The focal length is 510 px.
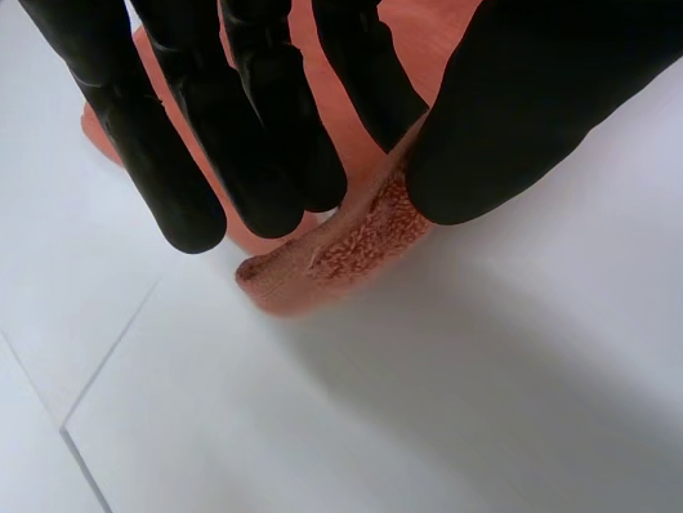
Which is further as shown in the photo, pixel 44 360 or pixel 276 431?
pixel 44 360

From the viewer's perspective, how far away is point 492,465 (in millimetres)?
184

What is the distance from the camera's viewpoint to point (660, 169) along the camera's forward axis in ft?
0.610

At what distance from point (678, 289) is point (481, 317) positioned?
0.067 m

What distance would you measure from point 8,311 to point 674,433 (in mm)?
398

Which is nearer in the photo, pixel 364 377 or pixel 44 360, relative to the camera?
pixel 364 377

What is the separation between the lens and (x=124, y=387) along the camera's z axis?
0.921ft

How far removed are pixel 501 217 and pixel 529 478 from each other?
0.320ft

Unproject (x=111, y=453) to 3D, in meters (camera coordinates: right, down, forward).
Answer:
(-0.124, 0.106, 0.270)

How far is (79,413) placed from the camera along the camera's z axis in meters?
0.291

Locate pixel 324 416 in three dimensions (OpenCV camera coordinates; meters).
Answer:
(-0.008, 0.069, 0.220)

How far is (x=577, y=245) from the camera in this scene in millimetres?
191

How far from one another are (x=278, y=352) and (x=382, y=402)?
0.057 meters

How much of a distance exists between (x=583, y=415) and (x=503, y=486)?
37 millimetres

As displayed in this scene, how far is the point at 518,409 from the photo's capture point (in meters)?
0.185

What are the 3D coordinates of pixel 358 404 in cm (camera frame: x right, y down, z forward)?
(0.7, 6.2, 21.4)

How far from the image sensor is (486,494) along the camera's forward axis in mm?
182

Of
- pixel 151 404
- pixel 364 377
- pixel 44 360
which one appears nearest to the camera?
pixel 364 377

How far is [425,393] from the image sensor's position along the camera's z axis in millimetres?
202

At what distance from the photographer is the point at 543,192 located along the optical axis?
0.202m

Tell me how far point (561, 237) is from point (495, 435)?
0.078 m

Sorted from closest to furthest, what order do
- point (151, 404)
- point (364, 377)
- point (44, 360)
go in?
1. point (364, 377)
2. point (151, 404)
3. point (44, 360)
